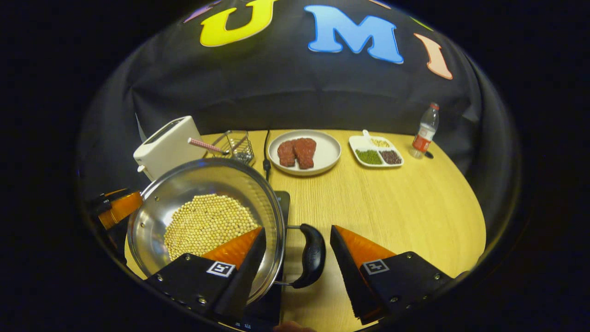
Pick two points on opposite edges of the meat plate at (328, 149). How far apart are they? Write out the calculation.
Physical size ≈ 20.9 cm
Opposite edges: (267, 152), (340, 152)
Size in pixels = 340 - 267 = 73 px
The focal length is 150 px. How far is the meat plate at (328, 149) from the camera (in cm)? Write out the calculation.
Distance = focal length · physical size / size in pixels = 150 · 20.9 / 73 = 42.9 cm
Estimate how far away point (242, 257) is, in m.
0.09
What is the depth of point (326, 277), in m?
0.18
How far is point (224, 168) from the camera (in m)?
0.23
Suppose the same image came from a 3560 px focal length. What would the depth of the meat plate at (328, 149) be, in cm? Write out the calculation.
Distance = focal length · physical size / size in pixels = 3560 · 20.9 / 73 = 1019.2 cm
